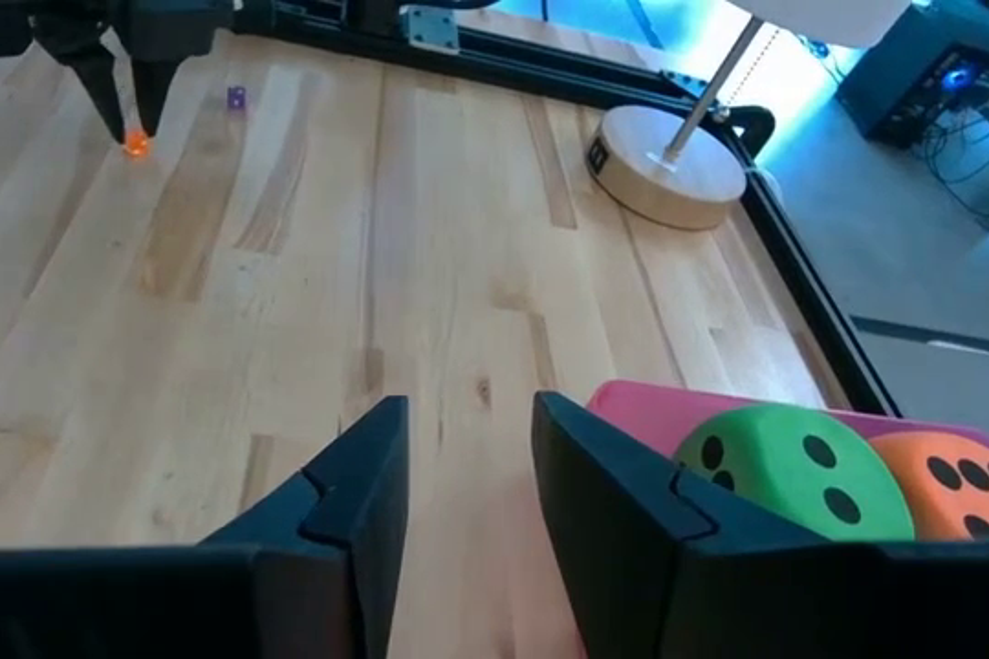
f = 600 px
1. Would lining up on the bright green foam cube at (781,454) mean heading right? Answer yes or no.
yes
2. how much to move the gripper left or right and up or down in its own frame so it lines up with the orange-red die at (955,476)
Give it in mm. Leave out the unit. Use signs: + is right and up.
[243, -111]
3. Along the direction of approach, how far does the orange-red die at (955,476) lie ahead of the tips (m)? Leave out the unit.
0.145
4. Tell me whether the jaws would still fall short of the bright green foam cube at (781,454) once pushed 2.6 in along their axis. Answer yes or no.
yes
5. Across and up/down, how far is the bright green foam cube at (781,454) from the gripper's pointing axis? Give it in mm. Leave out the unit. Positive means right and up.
[150, -93]
